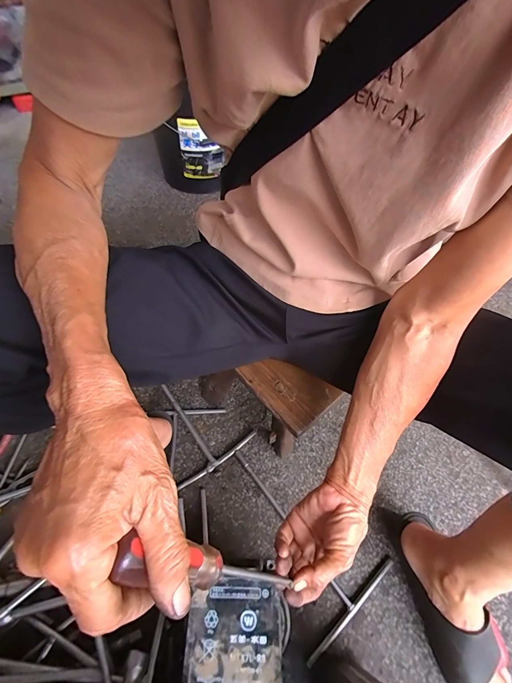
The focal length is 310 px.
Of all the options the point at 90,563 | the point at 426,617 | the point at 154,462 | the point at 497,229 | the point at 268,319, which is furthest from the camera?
the point at 426,617

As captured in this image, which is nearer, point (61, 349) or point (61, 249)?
point (61, 349)

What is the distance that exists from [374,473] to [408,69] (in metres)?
0.35

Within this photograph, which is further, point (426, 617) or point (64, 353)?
point (426, 617)

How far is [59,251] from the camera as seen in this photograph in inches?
8.68

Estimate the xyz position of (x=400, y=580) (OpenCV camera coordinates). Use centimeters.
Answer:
(22.8, 37.5, 50.3)

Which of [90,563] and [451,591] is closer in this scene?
[90,563]

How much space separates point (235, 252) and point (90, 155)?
0.18 metres

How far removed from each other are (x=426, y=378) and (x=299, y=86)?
0.27 meters

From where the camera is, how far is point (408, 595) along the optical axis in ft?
1.62

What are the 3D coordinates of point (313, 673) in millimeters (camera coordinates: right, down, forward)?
(78, 453, 438)

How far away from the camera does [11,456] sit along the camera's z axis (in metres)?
0.57

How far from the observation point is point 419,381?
0.31m

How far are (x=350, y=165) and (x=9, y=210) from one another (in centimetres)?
119.7

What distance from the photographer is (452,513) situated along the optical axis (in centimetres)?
55.7

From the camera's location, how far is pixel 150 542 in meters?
0.16

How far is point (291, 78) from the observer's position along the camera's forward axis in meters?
0.19

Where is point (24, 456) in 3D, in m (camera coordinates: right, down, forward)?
(-0.426, 0.211, 0.582)

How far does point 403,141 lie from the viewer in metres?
0.20

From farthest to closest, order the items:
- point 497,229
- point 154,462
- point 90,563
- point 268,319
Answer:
point 268,319, point 497,229, point 154,462, point 90,563

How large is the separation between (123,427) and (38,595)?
0.48m

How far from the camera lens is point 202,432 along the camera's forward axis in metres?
0.62
